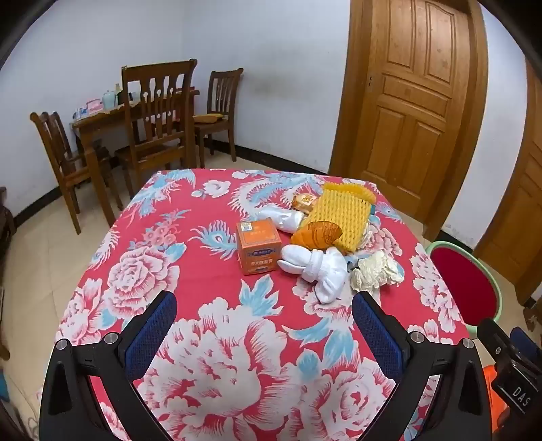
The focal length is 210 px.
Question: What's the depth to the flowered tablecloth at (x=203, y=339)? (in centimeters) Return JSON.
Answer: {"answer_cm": 18.5}

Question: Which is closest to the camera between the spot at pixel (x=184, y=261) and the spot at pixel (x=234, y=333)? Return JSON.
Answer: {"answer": "spot at pixel (x=234, y=333)"}

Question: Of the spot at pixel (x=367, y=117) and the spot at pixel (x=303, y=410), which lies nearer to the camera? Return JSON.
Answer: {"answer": "spot at pixel (x=303, y=410)"}

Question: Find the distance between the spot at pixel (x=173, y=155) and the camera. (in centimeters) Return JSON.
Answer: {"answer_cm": 108.2}

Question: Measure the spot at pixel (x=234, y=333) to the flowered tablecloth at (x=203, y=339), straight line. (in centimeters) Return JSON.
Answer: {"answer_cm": 3.3}

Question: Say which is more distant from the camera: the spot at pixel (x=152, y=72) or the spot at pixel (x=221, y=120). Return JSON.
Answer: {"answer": "spot at pixel (x=221, y=120)"}

